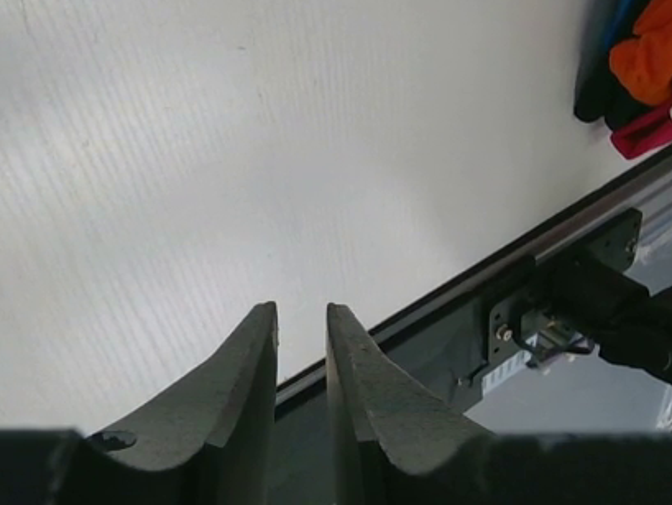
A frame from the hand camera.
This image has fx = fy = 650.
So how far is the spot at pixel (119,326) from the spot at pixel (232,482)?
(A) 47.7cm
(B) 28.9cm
(B) 28.9cm
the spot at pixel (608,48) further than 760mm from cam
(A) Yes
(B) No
(B) No
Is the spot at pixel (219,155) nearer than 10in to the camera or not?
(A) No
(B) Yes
(A) No
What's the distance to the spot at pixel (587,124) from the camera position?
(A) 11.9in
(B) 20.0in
(B) 20.0in
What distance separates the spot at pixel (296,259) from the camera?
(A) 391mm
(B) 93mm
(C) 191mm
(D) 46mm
(A) 391mm
